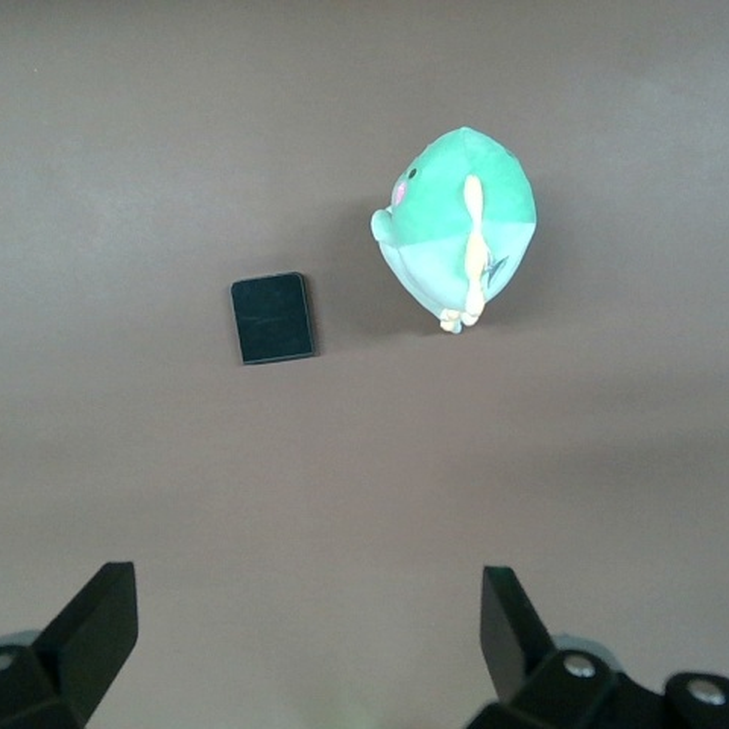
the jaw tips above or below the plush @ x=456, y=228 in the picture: Below
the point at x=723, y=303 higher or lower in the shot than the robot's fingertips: Higher
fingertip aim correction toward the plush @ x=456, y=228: Right: 84 millimeters, then up: 126 millimeters
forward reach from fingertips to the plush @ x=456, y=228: 254 millimeters
